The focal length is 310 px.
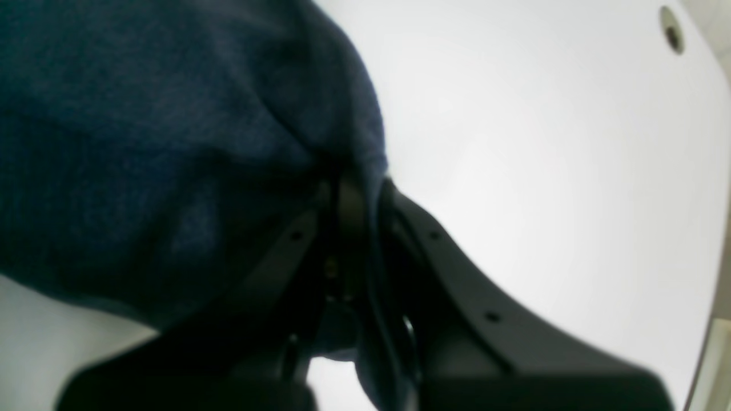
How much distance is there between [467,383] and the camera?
3.7 centimetres

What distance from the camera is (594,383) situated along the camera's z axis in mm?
37

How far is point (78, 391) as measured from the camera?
38 mm

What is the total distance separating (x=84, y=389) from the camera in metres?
0.038

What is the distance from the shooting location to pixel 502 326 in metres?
0.055
